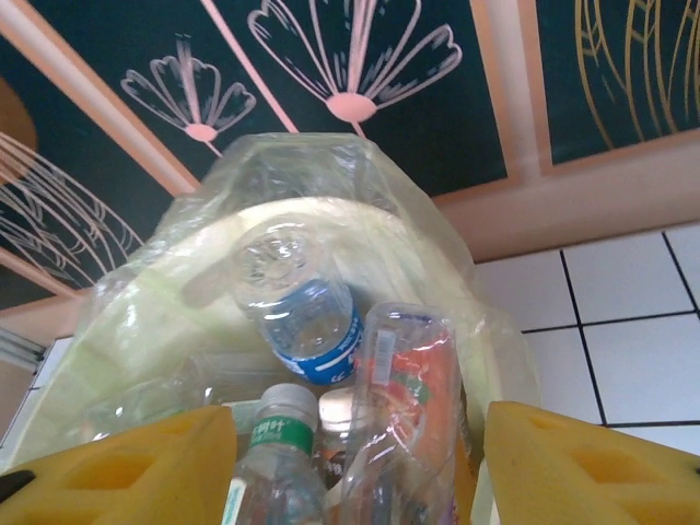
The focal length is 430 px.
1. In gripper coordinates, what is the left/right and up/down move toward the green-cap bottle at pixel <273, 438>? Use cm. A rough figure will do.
left by 5 cm, down by 13 cm
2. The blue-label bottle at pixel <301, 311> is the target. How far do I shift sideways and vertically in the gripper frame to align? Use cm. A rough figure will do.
left by 3 cm, down by 8 cm
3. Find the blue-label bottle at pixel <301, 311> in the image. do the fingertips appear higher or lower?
lower
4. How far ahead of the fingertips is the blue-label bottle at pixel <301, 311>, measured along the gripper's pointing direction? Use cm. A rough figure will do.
17 cm
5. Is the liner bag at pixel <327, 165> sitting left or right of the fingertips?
left
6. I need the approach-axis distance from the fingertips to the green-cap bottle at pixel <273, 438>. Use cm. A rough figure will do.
11 cm
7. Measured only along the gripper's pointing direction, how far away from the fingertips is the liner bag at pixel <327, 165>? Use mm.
158 mm
